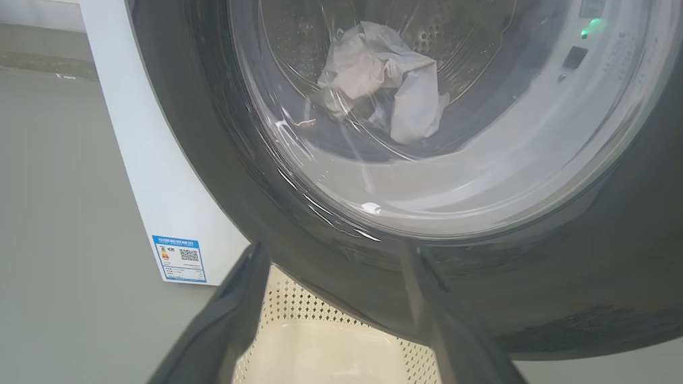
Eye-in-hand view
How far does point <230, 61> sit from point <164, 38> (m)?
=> My estimate is 0.057 meters.
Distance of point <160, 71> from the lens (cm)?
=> I'd estimate 29.1 centimeters.
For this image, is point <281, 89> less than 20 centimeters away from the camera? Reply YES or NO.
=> NO.
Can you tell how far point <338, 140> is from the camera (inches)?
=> Estimated at 15.6 inches.
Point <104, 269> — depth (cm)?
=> I'd say 54.5 centimeters.
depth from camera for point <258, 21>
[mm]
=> It's roughly 311 millimeters from the lens.
